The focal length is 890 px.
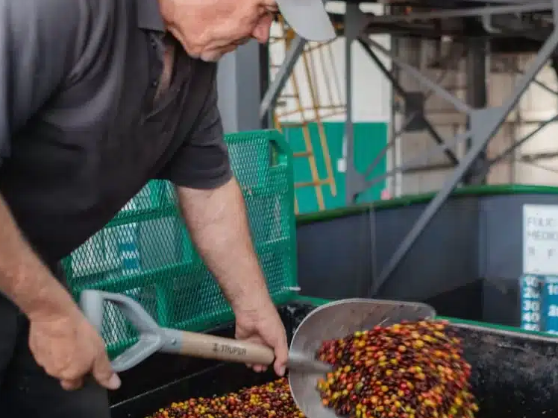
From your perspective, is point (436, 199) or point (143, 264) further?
point (436, 199)

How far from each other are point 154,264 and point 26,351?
5.19 ft

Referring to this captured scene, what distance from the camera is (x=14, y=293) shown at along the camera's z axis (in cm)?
172

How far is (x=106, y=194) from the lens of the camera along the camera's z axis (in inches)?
77.0

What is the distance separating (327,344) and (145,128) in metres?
1.52

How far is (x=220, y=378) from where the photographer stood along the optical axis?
13.0 feet

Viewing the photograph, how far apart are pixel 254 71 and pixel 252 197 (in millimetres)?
1000

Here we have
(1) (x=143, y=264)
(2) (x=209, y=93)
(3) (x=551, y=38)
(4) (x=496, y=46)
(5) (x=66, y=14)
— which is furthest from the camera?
(4) (x=496, y=46)

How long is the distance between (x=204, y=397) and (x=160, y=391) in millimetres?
259

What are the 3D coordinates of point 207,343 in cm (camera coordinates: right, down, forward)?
(-19, 36, 237)

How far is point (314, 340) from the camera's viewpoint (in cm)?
321

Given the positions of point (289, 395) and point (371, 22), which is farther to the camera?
point (371, 22)

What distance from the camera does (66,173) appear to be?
1.87 meters

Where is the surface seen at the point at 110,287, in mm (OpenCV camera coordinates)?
(-635, 298, 3400)

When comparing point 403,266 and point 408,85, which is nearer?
point 403,266

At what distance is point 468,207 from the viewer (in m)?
7.53

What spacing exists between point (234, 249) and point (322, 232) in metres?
3.49

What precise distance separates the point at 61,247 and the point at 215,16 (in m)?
0.63

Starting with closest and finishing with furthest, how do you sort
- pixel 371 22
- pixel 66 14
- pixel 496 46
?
pixel 66 14 < pixel 371 22 < pixel 496 46

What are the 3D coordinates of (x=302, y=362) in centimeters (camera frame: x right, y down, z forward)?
(8, 53, 307)

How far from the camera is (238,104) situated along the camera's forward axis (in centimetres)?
473

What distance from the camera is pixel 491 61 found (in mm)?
14069

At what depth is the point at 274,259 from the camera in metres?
4.12
